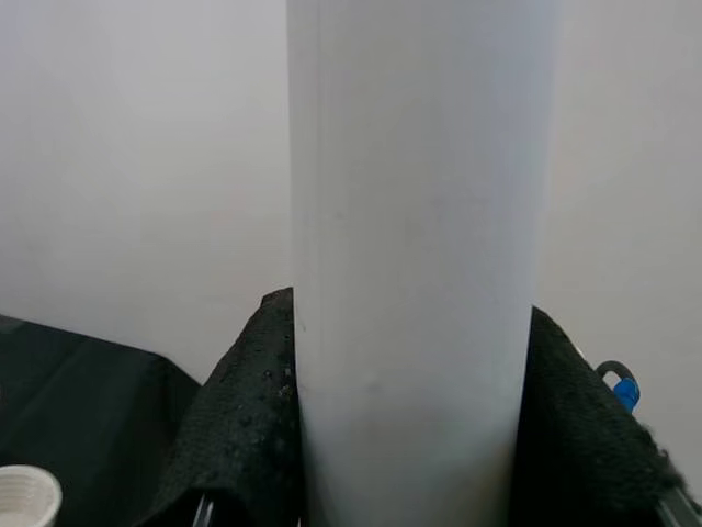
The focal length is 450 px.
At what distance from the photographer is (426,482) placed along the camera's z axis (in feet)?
0.199

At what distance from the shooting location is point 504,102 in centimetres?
5.5

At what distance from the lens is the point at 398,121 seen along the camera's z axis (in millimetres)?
53

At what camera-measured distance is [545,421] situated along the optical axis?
62mm

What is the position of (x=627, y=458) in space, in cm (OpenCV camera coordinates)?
(3.3, 2.3, 5.4)

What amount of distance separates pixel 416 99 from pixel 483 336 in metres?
0.031

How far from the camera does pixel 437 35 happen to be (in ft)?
0.171

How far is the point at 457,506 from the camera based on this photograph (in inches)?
2.45

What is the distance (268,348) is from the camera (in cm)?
6.9

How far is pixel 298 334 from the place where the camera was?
6.5 cm

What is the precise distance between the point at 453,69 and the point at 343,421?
0.046 meters

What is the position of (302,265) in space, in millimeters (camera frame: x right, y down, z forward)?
(-7, 0, 63)

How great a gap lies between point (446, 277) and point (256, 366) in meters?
0.031

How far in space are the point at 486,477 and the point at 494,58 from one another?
0.182 ft

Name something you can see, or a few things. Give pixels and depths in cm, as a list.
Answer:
- leg (417, 276): 5.5 cm
